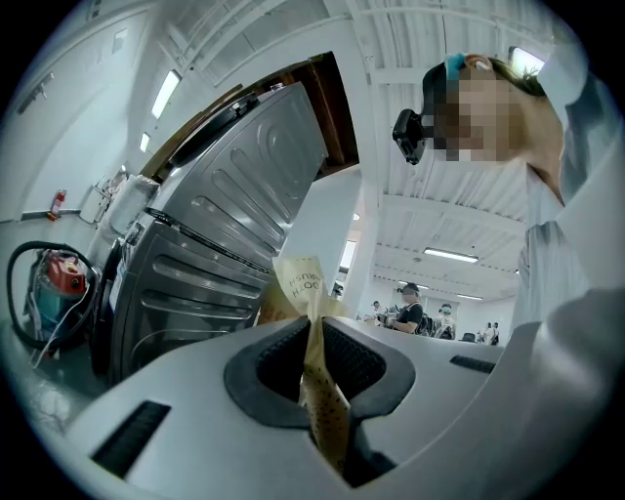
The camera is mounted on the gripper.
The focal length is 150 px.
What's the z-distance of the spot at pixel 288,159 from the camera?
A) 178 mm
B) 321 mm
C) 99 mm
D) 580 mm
D

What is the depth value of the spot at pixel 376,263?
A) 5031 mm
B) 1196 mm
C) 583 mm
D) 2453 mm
A

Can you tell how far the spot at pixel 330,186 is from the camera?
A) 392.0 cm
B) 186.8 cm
B

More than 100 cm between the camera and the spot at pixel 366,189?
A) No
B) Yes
B

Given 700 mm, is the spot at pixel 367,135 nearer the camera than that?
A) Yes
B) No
B

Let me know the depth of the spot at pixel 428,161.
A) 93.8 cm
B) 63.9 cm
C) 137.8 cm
C

